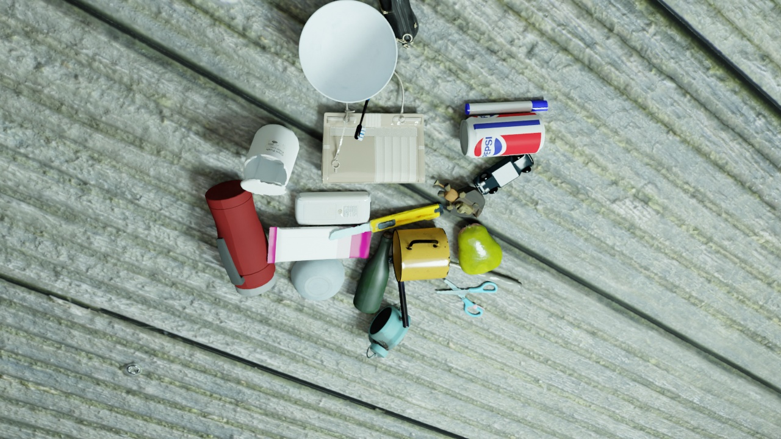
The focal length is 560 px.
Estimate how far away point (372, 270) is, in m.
1.059
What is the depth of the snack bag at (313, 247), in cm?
103.0
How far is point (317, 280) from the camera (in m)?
1.069
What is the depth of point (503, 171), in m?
1.003
